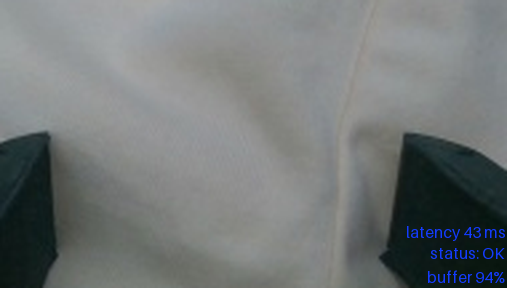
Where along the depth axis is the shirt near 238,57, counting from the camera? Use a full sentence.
The estimated depth of the shirt near 238,57 from the camera is 10.9 cm.
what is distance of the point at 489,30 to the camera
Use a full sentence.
The point at 489,30 appears at a camera distance of 12.0 cm.
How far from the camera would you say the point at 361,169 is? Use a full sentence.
The estimated depth of the point at 361,169 from the camera is 10.2 cm.
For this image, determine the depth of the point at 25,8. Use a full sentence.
The z-distance from the camera to the point at 25,8 is 10.6 cm.
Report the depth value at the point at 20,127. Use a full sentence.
The distance from the camera to the point at 20,127 is 9.4 cm.
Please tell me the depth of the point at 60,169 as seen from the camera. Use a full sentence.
In camera coordinates, the point at 60,169 has a depth of 9.3 cm.
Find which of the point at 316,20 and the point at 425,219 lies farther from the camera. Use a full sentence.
Checking the point at 316,20 against the point at 425,219, the farther from the camera turns out to be the point at 316,20.
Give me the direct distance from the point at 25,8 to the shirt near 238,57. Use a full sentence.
Measured point to point, the point at 25,8 and the shirt near 238,57 are 4.2 cm apart.
